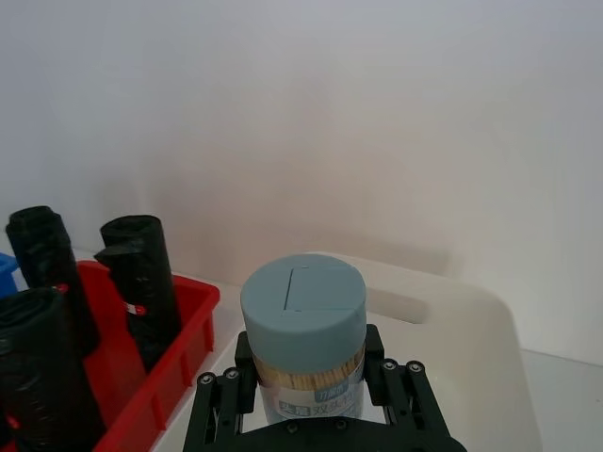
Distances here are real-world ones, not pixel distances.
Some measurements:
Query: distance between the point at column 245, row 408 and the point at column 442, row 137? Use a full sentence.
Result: The Euclidean distance from the point at column 245, row 408 to the point at column 442, row 137 measures 29.9 cm.
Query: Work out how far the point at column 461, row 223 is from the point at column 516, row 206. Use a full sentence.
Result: The distance from the point at column 461, row 223 to the point at column 516, row 206 is 5.2 cm.
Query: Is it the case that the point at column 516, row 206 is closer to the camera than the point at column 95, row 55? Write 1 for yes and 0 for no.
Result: 1
